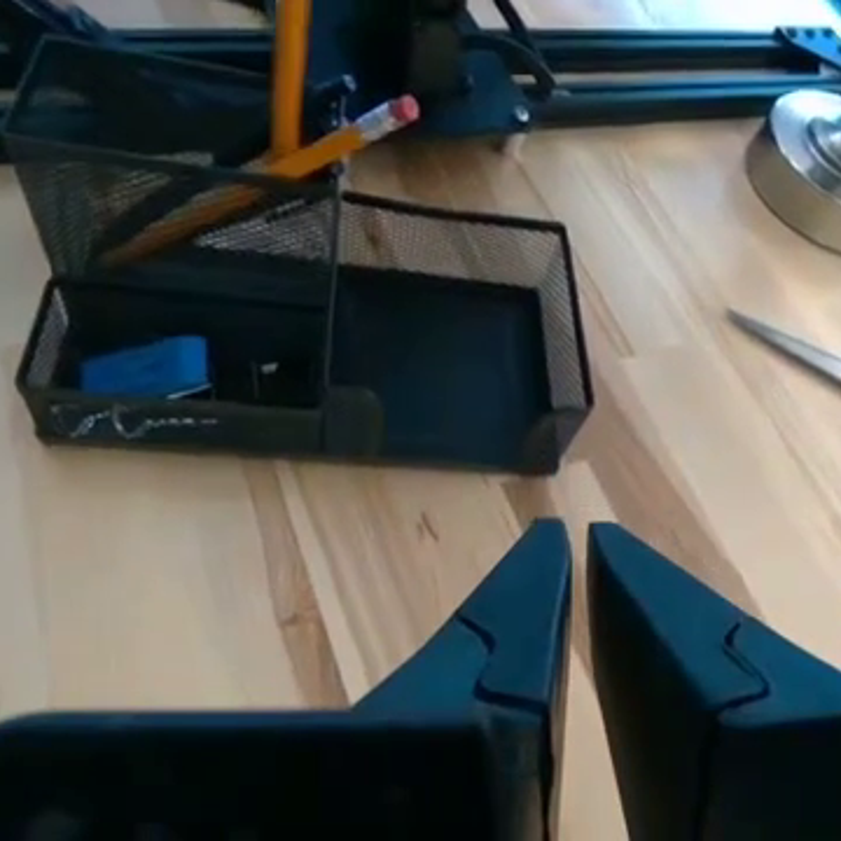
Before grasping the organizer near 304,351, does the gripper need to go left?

yes

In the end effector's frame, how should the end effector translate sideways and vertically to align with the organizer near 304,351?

left 97 millimetres, down 26 millimetres

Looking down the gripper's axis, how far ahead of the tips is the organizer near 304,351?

203 millimetres

